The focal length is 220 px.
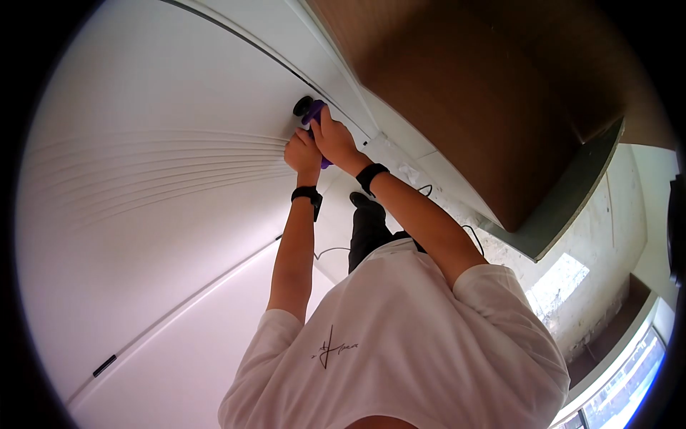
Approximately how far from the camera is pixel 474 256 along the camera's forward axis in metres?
0.31

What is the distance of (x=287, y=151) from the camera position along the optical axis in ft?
1.52

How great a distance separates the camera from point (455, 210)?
51.76 inches

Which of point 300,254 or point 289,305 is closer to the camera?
point 289,305

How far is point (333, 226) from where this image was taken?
1558mm

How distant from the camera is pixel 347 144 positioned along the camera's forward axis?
42.5cm

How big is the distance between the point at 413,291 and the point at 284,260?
0.24 meters

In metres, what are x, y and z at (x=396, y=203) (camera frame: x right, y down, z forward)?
(0.083, -0.048, 0.391)

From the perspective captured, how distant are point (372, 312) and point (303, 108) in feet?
1.38

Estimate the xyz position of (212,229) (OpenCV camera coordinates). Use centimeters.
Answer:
(-47.5, -0.3, 65.4)

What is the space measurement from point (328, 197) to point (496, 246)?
4.160 ft

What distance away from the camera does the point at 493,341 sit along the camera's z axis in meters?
0.17

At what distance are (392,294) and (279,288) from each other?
197mm

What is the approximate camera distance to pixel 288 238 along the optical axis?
16.72 inches

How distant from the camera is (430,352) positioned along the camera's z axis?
197mm

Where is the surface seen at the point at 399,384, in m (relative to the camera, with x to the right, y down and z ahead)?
(0.047, 0.149, 0.169)

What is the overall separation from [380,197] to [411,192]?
0.187 feet

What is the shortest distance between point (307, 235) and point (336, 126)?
0.764ft

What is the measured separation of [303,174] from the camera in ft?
1.58
